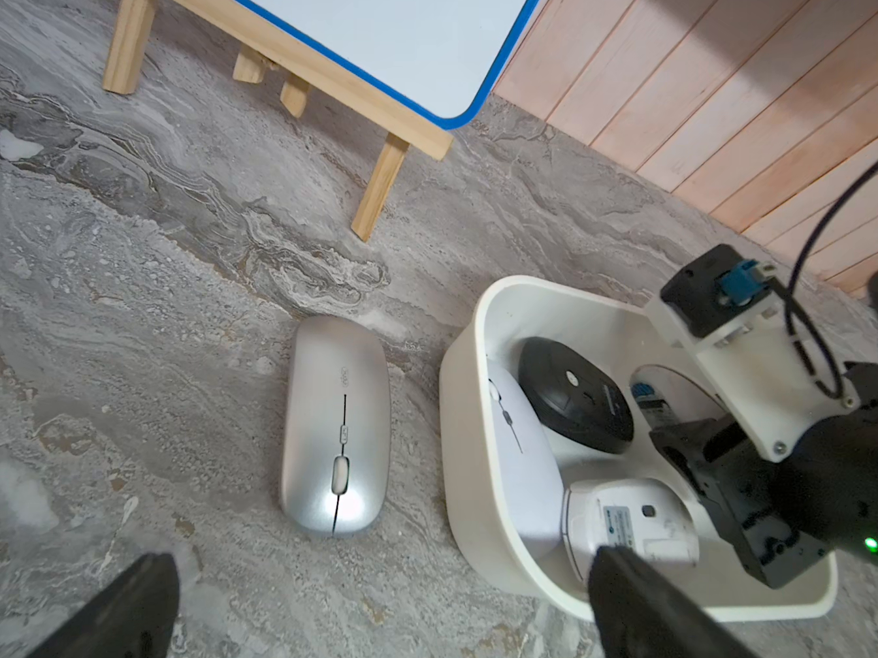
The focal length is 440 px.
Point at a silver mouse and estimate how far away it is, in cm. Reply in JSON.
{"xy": [338, 423], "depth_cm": 21.8}
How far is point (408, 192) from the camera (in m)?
0.350
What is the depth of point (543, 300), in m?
0.270
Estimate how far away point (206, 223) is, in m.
0.267
